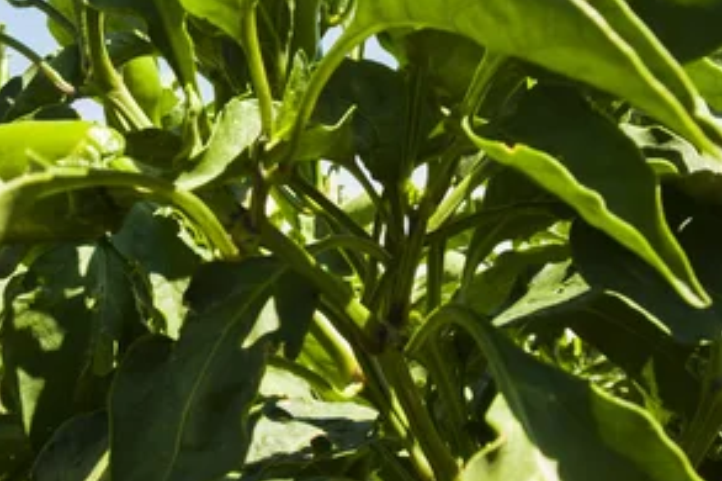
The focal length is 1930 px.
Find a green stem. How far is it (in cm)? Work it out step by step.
Location: (161, 193)
Edges: (50, 178), (240, 252)
Apparent span = √((240 − 50)² + (252 − 178)²) = 204 px
Actual span ≈ 5.5 cm
Depth = focal length × actual span ÷ apparent span = 1930 × 5.5 ÷ 204 = 52.0 cm
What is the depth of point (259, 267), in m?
0.541
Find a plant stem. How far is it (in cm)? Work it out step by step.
Location: (257, 70)
Edges: (247, 13), (272, 136)
Apparent span = √((272 − 247)² + (136 − 13)²) = 126 px
Actual span ≈ 3.4 cm
Depth = focal length × actual span ÷ apparent span = 1930 × 3.4 ÷ 126 = 52.1 cm
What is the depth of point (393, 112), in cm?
55.5
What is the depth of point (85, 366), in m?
0.616
